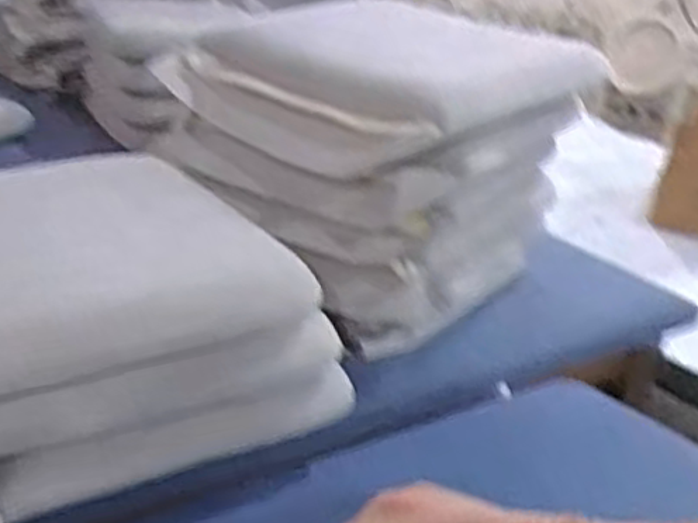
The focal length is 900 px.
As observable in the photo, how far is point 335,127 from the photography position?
1.065 metres

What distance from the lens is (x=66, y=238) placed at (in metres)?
0.909

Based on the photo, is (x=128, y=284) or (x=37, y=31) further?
(x=37, y=31)

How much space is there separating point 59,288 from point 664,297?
99.6 cm

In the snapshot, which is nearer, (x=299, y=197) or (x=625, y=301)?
(x=299, y=197)

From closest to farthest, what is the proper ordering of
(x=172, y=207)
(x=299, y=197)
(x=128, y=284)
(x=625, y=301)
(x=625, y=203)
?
1. (x=128, y=284)
2. (x=172, y=207)
3. (x=299, y=197)
4. (x=625, y=301)
5. (x=625, y=203)

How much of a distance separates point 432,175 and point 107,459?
459 mm

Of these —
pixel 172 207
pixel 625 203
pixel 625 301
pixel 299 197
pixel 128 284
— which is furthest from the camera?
pixel 625 203

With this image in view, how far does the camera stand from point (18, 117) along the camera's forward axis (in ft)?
5.811

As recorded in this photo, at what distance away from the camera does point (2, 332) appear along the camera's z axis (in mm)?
745

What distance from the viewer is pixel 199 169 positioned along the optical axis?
1.217m

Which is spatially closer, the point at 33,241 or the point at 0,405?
the point at 0,405

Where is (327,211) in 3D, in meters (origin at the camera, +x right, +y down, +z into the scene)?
(-0.027, -0.062, 1.111)

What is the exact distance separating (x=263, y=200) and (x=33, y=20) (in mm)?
1372

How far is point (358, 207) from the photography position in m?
1.075

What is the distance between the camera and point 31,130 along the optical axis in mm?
1753

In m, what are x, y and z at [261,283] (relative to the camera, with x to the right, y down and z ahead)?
(-0.084, 0.021, 0.863)

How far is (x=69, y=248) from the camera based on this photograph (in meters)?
0.884

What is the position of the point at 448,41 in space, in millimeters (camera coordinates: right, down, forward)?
(144, -320, 1306)

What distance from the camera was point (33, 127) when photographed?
176.2 centimetres

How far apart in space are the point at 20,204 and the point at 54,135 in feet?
2.466

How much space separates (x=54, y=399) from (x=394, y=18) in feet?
2.737

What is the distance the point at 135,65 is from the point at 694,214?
1297mm
